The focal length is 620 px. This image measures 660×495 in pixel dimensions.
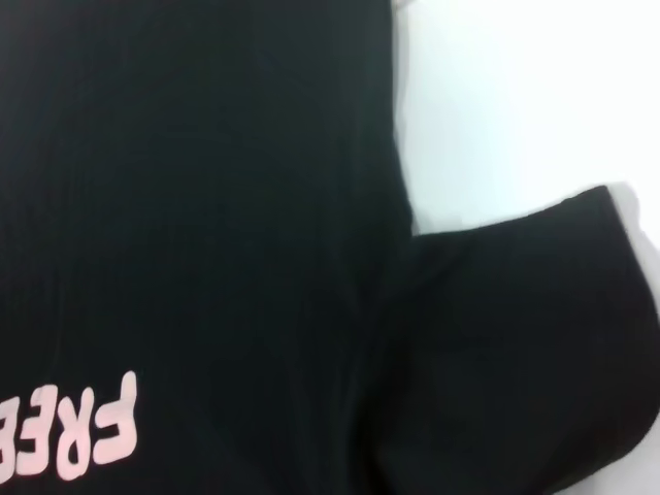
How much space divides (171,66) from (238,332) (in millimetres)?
213

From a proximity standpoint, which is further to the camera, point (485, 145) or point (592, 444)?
point (485, 145)

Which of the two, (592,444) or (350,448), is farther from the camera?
(350,448)

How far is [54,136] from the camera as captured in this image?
499 mm

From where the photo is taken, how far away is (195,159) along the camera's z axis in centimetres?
38.3

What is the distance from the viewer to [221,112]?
382mm

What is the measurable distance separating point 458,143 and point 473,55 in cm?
4.4

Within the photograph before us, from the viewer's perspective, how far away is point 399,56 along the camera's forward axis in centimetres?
31.2

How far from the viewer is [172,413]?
1.068 ft

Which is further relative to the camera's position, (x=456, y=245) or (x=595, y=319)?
(x=456, y=245)

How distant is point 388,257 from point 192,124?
0.613ft

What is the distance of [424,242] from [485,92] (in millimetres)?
72

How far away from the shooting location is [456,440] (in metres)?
0.232

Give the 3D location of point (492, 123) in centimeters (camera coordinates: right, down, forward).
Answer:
(6.7, -5.4, 26.8)

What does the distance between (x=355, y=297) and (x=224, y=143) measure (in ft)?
0.480

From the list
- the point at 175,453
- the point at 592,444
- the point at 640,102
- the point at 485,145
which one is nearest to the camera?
the point at 592,444

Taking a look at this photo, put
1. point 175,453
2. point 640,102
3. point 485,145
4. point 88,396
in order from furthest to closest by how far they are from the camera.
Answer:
point 88,396
point 175,453
point 485,145
point 640,102

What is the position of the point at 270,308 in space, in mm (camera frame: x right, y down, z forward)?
(-32, 30, 308)

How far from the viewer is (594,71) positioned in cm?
24.8

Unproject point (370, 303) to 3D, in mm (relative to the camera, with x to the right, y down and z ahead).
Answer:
(15, 24, 271)

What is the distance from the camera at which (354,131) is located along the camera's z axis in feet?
1.022

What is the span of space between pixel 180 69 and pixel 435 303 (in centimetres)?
26.5

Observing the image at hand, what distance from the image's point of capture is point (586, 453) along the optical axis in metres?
0.207
